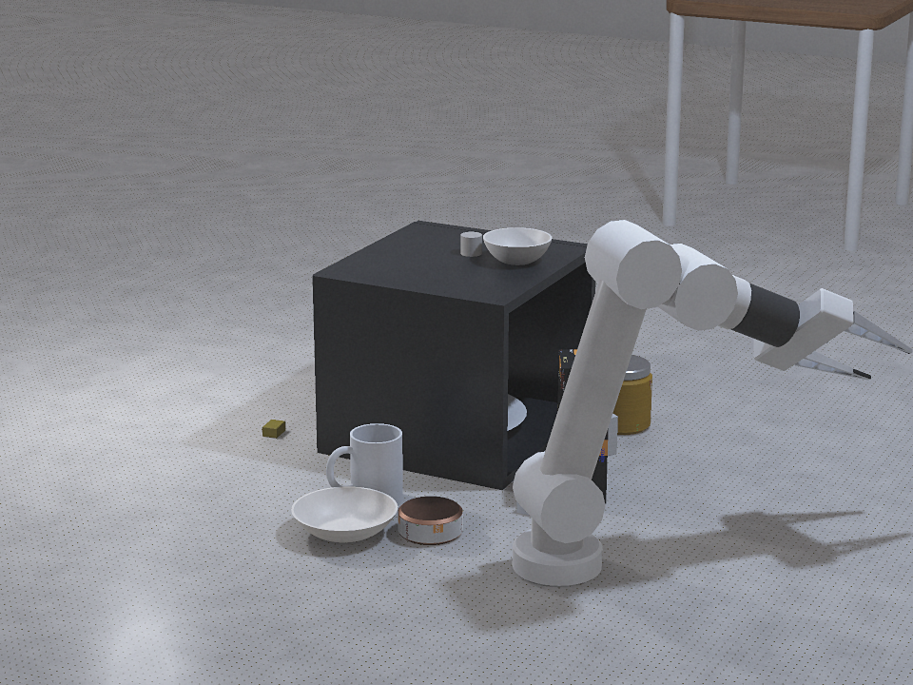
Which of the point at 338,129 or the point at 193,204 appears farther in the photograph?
the point at 338,129

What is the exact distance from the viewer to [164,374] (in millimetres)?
3040

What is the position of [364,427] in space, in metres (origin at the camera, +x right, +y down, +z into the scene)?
(-0.125, 0.116, 2.574)

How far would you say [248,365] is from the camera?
3.078 meters

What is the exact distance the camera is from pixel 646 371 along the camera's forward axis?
2.778 meters

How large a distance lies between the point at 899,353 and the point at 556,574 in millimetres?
1052

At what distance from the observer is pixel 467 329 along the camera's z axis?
8.385ft

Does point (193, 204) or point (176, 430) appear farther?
point (193, 204)

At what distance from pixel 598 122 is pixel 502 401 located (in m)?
2.296

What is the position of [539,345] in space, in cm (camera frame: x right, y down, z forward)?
(12.6, 0.5, 286.5)

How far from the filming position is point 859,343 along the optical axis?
125.16 inches

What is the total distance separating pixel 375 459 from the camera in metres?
2.521

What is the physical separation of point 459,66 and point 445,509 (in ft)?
10.290

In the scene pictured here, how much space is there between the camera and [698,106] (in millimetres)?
4931

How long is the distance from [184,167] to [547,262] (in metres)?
1.792

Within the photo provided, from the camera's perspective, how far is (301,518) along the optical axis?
2472 millimetres

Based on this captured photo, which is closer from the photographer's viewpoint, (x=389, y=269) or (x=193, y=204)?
(x=389, y=269)
